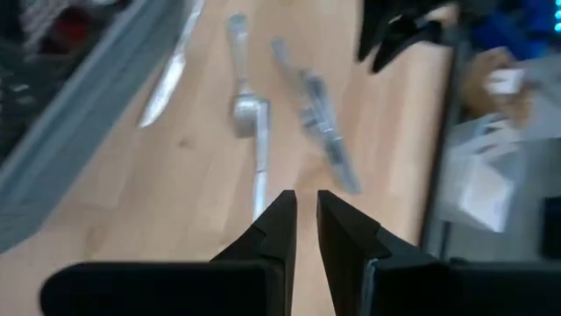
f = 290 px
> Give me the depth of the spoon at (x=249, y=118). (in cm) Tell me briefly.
The depth of the spoon at (x=249, y=118) is 42.8 centimetres.
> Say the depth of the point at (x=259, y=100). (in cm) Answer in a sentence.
From the lens, the point at (x=259, y=100) is about 43.6 centimetres away.
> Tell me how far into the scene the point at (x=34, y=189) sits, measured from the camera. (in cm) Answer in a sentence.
The distance between the lens and the point at (x=34, y=189) is 22.9 centimetres.
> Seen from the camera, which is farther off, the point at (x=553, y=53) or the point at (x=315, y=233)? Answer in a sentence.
Comparing how far the point at (x=553, y=53) and the point at (x=315, y=233) are from the camera, the farther is the point at (x=553, y=53).
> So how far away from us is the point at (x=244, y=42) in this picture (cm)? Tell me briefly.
The point at (x=244, y=42) is at a depth of 43.2 centimetres.
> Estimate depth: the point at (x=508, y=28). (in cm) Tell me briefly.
The point at (x=508, y=28) sits 191.4 centimetres from the camera.
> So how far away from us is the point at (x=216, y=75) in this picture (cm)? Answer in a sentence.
Measured from the camera, the point at (x=216, y=75) is 41.2 centimetres away.
